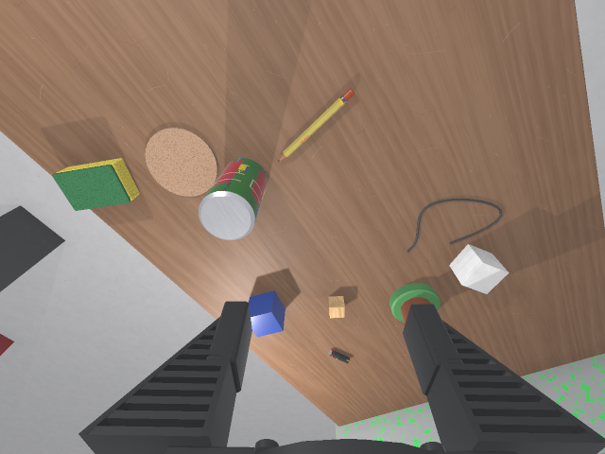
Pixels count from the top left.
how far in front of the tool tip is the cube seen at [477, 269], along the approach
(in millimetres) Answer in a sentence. Depth-wise, along the approach, the cube seen at [477, 269] lies in front of the fingers by 278 mm.
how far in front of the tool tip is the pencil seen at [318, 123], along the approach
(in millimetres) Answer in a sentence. Depth-wise, along the approach, the pencil seen at [318, 123] lies in front of the fingers by 323 mm.
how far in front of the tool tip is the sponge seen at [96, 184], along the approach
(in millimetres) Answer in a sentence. Depth-wise, along the approach, the sponge seen at [96, 184] lies in front of the fingers by 304 mm.
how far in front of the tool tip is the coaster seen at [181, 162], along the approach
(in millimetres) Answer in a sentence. Depth-wise, along the approach, the coaster seen at [181, 162] lies in front of the fingers by 331 mm.
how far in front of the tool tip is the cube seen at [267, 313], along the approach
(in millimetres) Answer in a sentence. Depth-wise, along the approach, the cube seen at [267, 313] lies in front of the fingers by 279 mm.
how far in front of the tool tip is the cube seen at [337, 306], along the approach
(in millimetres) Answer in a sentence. Depth-wise, along the approach, the cube seen at [337, 306] lies in front of the fingers by 304 mm.
